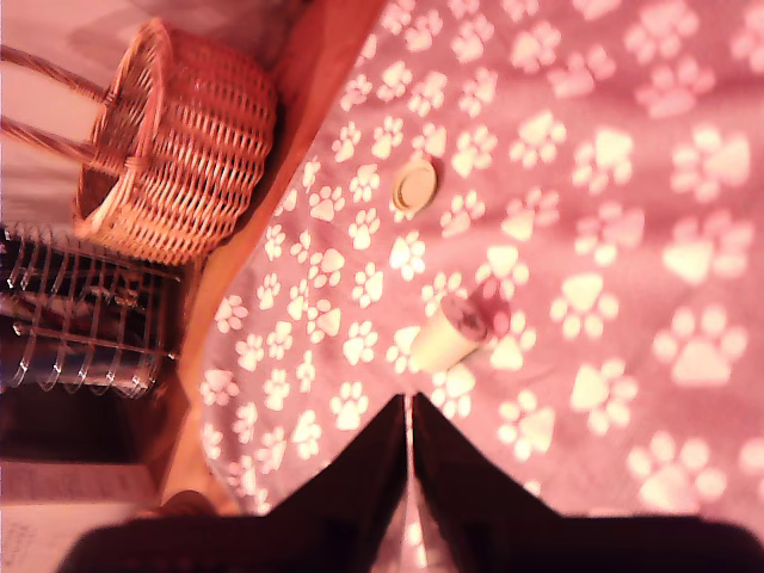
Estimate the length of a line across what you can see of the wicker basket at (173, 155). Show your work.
Real span ~ 20.4 cm
Opposite edges: (84, 237), (165, 23)
Span in pixels = sqrt((165 - 84)**2 + (237 - 23)**2) = 229 px
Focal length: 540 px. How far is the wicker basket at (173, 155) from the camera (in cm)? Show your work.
Depth = focal length * real span / span in pixels = 540 * 20.4 / 229 = 48.1 cm
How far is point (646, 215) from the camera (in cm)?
24.8
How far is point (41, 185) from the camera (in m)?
0.625
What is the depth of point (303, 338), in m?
0.417
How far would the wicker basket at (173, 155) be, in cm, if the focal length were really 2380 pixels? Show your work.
Depth = focal length * real span / span in pixels = 2380 * 20.4 / 229 = 212.0 cm
